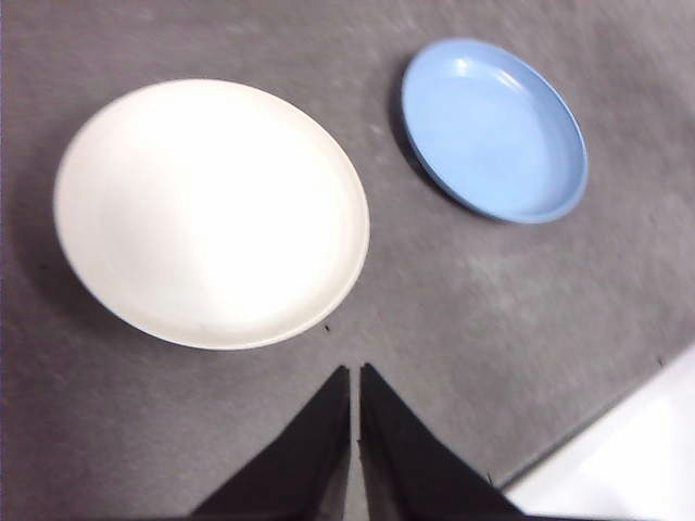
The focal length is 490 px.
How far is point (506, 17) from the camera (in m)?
0.58
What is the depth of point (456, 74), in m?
0.50
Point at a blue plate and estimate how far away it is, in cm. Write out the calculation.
Location: (493, 132)
Endpoints: (416, 56), (570, 210)
Span in the image = sqrt((570 - 416)**2 + (210 - 56)**2) = 218 px
Physical span ~ 20.4 cm
Distance from the camera = focal length * physical span / span in the image = 490 * 20.4 / 218 = 45.9 cm
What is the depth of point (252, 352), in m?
0.33
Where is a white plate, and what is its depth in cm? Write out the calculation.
Location: (211, 211)
Endpoints: (54, 214), (367, 214)
Span in the image = 367 - 54 = 313 px
Physical span ~ 20.4 cm
Distance from the camera = focal length * physical span / span in the image = 490 * 20.4 / 313 = 31.9 cm
